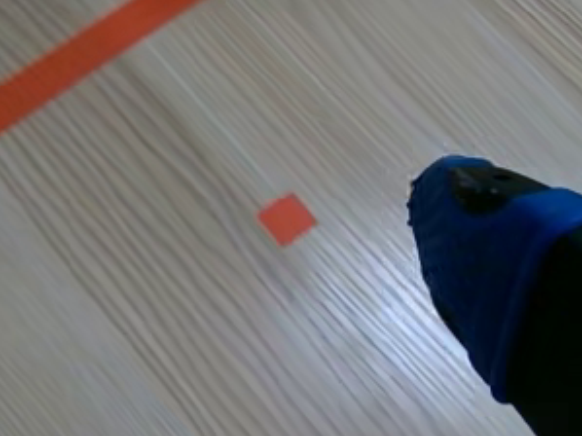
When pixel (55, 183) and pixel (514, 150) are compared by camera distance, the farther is pixel (514, 150).
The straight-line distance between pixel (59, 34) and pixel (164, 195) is 3.6 inches.
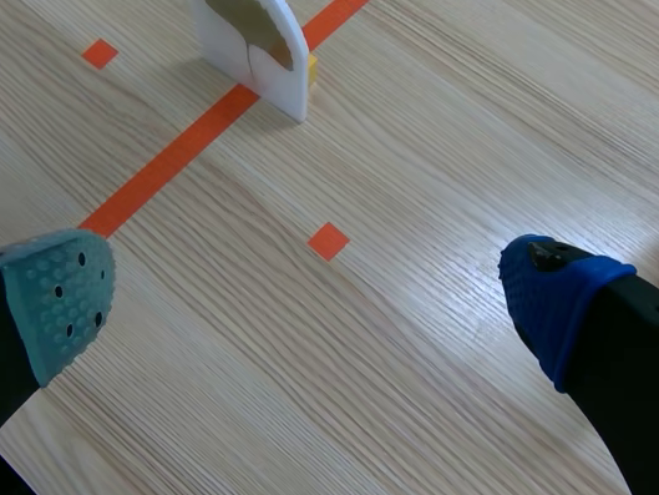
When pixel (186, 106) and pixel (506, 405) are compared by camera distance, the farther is pixel (186, 106).
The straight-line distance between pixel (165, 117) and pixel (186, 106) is 0.6 inches.
